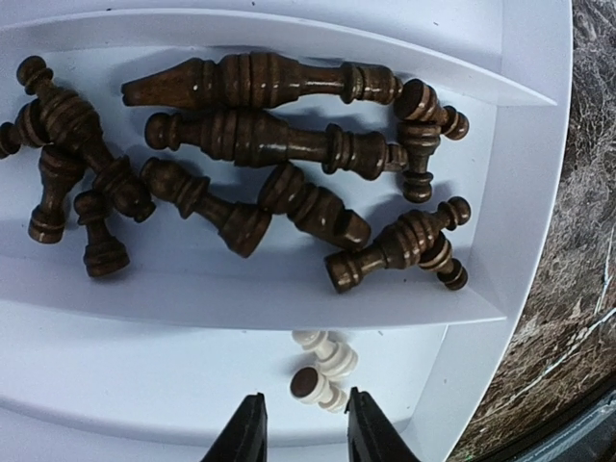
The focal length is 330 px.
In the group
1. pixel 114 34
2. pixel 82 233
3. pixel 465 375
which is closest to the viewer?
pixel 114 34

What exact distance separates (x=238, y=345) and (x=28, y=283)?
84 mm

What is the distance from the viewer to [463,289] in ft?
0.415

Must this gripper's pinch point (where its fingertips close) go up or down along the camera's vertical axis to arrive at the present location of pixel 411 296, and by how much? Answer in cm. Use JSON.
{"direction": "up", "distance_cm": 3.0}

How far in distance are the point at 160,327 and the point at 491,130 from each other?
15.4cm

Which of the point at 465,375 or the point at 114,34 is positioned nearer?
the point at 114,34

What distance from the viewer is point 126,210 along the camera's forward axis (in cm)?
9.2

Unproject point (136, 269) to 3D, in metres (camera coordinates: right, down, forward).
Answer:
(-0.058, 0.013, 0.108)

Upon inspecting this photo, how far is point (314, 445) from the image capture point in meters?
0.151

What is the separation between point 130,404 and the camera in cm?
12.7

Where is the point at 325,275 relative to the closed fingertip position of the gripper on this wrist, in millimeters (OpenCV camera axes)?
(7, -38, 28)

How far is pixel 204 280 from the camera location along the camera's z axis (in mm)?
109

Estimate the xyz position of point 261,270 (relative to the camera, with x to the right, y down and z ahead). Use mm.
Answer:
(-14, 14, 116)

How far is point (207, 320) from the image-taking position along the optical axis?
0.286 ft

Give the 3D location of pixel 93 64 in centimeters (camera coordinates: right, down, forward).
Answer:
(-6.8, -5.6, 8.5)

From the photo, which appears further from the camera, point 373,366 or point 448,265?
point 373,366

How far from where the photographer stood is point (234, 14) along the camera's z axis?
6.4 cm

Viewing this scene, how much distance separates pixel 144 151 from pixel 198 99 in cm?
2.8

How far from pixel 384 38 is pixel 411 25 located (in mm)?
42

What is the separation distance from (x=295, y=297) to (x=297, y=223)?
0.95 inches

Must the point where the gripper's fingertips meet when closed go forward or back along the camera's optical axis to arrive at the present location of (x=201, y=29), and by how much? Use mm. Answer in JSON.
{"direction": "back", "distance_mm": 19}

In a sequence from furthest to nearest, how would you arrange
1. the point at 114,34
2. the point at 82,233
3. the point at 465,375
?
1. the point at 465,375
2. the point at 82,233
3. the point at 114,34

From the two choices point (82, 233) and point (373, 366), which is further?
point (373, 366)

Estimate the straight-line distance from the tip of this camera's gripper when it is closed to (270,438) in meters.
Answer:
0.076

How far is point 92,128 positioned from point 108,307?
0.055m

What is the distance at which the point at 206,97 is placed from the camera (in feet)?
0.277

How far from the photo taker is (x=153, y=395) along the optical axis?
0.127 m
